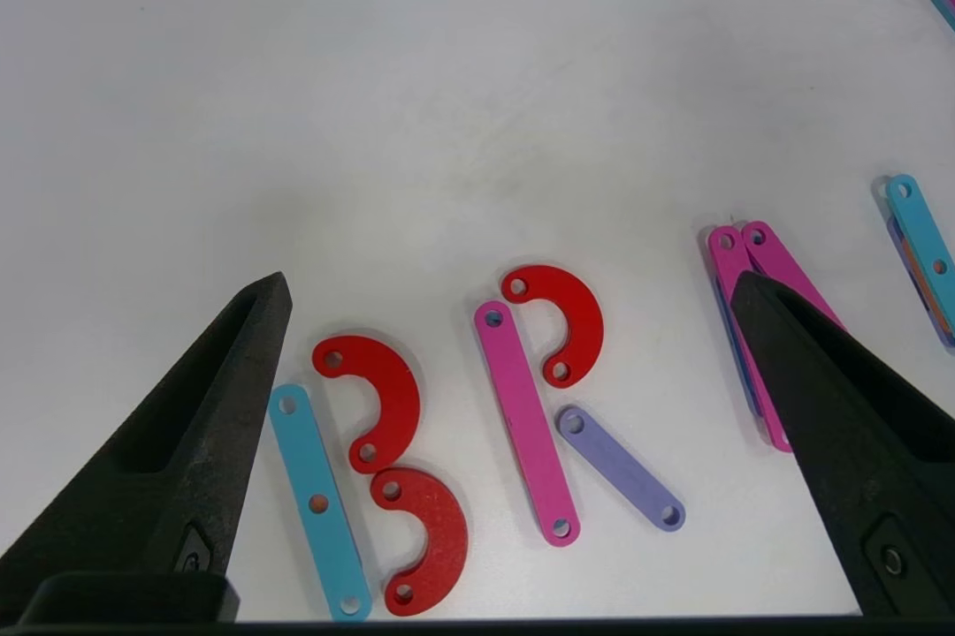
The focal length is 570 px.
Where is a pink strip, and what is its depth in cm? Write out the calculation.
Position in the image: (522, 409)
Opposite edges: (486, 302), (566, 544)
Size in the image = sqrt((566 - 486)^2 + (544 - 302)^2) = 255 px
Physical size ≈ 13.2 cm
Distance = focal length * physical size / size in the image = 570 * 13.2 / 255 = 29.5 cm
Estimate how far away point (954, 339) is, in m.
0.34
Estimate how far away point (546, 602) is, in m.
0.29
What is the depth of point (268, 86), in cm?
31.3
